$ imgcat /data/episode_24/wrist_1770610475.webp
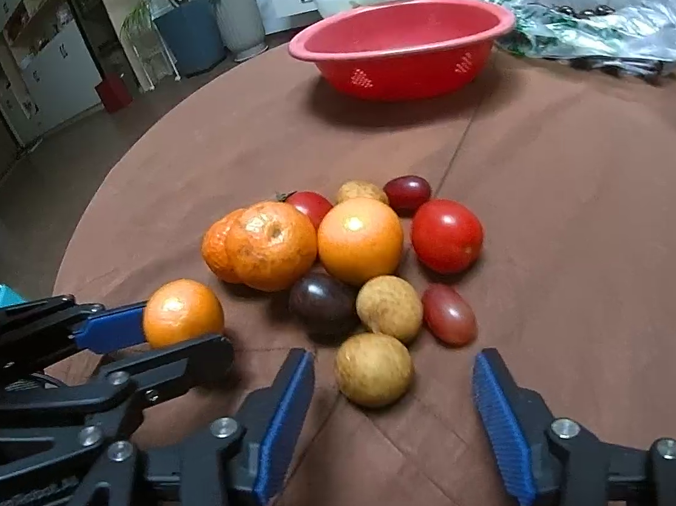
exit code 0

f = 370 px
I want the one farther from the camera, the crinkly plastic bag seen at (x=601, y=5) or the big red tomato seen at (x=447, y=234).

The crinkly plastic bag

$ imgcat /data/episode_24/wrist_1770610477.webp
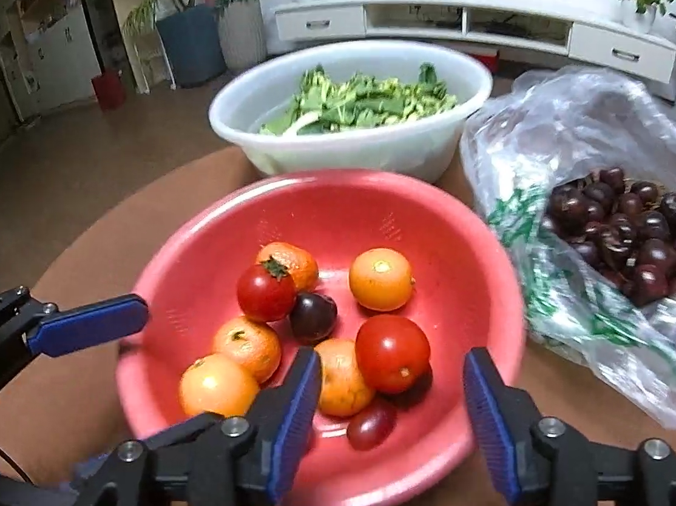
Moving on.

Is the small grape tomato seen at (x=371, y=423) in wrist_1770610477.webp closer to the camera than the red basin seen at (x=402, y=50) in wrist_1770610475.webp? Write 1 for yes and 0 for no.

1

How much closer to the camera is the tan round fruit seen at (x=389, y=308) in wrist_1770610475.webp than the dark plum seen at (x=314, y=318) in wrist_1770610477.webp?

5.7cm

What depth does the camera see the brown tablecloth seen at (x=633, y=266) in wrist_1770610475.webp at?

Roughly 15.2cm

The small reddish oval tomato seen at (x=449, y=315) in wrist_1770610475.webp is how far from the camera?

Roughly 13.9cm

